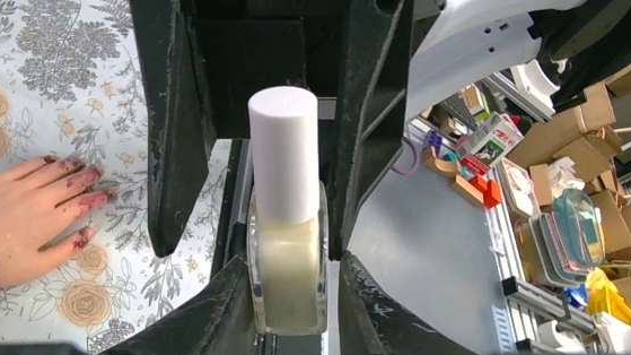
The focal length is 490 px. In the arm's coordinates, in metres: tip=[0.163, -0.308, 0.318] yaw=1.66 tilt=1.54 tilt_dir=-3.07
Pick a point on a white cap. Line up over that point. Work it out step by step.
White cap: at (281, 107)
Spot straight below the gripper: (295, 265)
Error right in the image: about -0.035 m
Error up in the image: about 0.005 m
Image right, in the arm's axes = (cos(yaw), sin(yaw)) = (cos(1.66), sin(1.66)) = (-0.089, 0.996)
Image up, in the arm's axes = (-sin(yaw), cos(yaw)) = (-0.996, -0.089)
Move = error right * image right + error up * image up = -0.035 * (-0.089, 0.996) + 0.005 * (-0.996, -0.089) = (-0.002, -0.035) m
Target = tip + move = (0.163, -0.308) + (-0.002, -0.035) = (0.161, -0.343) m
Distance to move = sqrt((-0.002)^2 + (-0.035)^2) = 0.035 m
Lined up before the move (within 0.02 m)? 0.035 >= 0.02, so no
